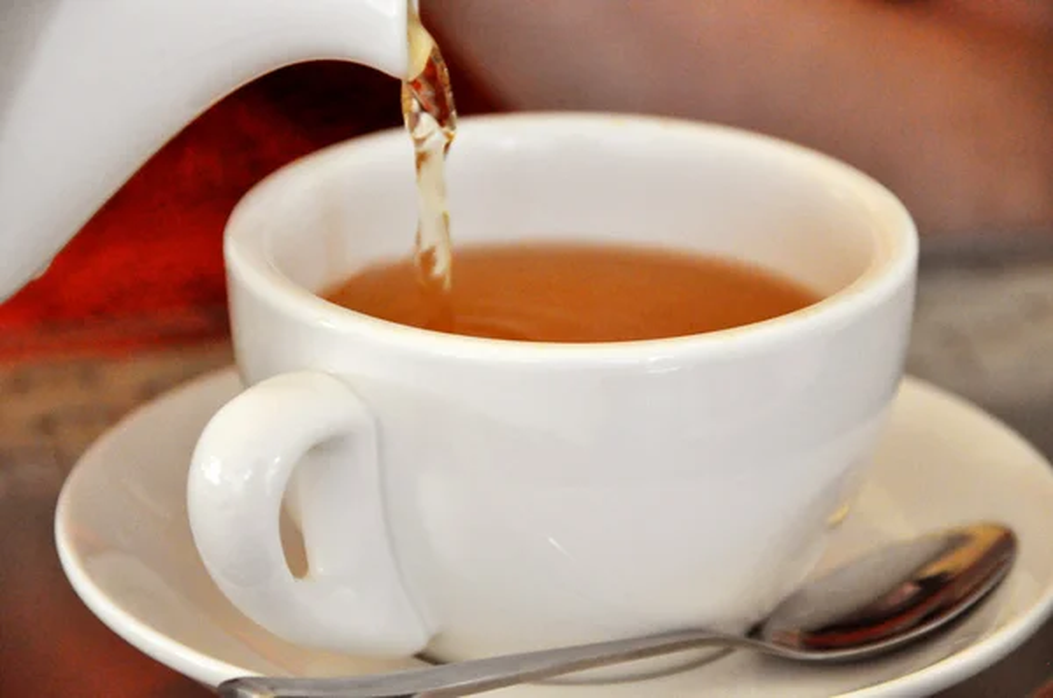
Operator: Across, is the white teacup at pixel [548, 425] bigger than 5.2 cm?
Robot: Yes.
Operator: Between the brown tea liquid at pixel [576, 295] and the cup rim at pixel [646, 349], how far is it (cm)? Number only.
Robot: 7.8
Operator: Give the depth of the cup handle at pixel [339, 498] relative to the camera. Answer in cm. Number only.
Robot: 24.0
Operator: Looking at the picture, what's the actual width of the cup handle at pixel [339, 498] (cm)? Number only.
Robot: 2.4
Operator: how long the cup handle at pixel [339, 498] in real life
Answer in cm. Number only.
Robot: 3.6
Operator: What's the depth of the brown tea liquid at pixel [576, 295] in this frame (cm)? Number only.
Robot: 30.7
